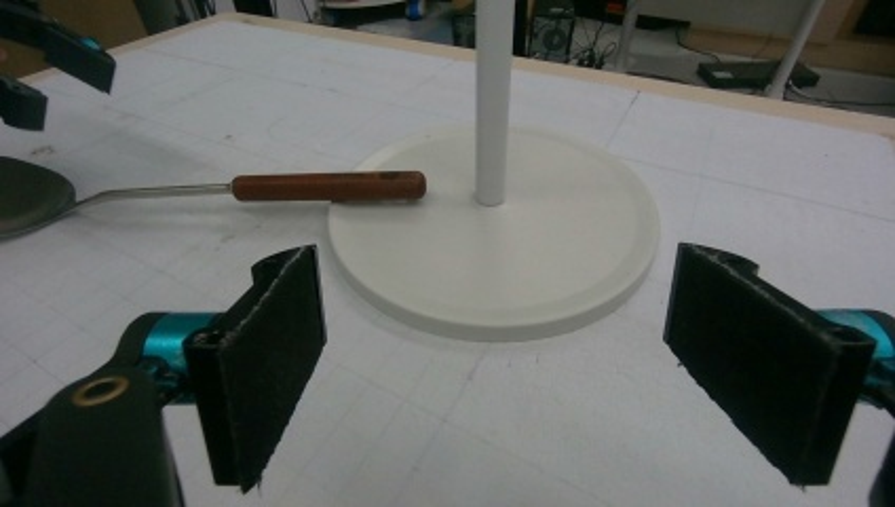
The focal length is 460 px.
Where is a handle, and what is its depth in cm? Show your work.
Location: (387, 184)
Edges: (231, 185), (425, 185)
Span in pixels = 425 - 231 = 194 px
Physical span: about 12.5 cm
Depth = focal length * physical span / span in pixels = 460 * 12.5 / 194 = 29.6 cm
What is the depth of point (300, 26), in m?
0.630
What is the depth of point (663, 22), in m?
2.504
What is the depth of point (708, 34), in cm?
222.1
